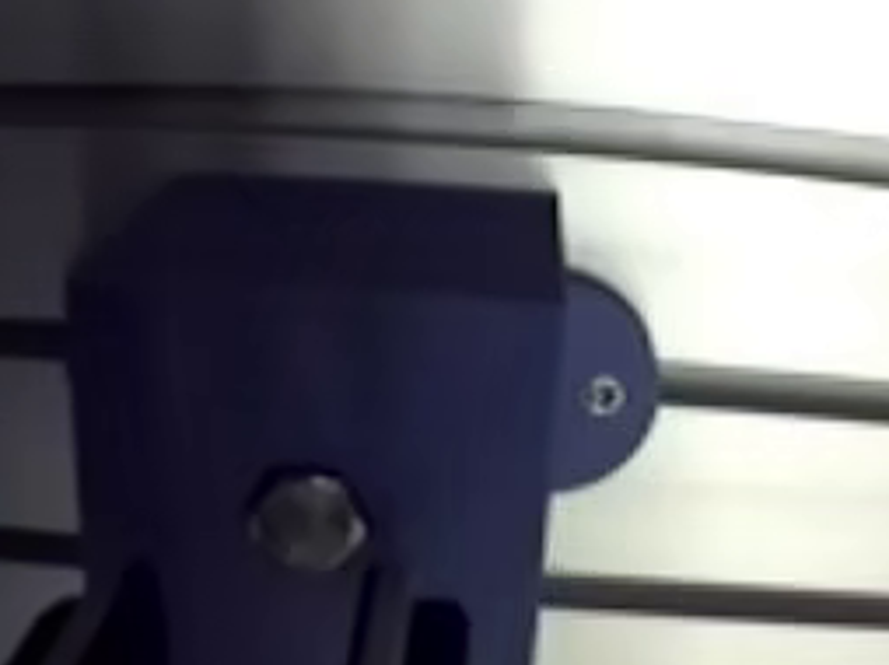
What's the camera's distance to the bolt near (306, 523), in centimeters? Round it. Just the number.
20
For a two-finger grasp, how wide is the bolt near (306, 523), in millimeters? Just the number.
18
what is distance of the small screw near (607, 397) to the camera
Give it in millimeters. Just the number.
263
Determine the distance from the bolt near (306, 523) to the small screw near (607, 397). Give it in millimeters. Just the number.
81
